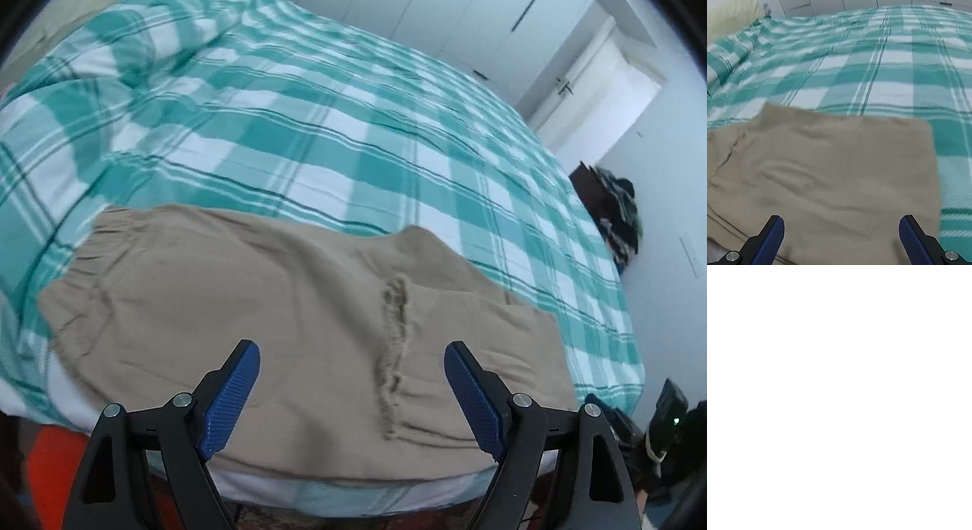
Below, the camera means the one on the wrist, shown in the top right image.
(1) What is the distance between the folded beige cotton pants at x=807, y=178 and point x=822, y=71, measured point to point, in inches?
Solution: 13in
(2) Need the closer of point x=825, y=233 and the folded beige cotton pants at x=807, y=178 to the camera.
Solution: point x=825, y=233
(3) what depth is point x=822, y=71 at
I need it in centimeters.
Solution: 46cm
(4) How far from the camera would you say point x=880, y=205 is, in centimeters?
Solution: 15cm
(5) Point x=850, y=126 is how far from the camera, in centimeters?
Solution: 24cm
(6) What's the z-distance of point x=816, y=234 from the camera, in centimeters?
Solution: 14cm
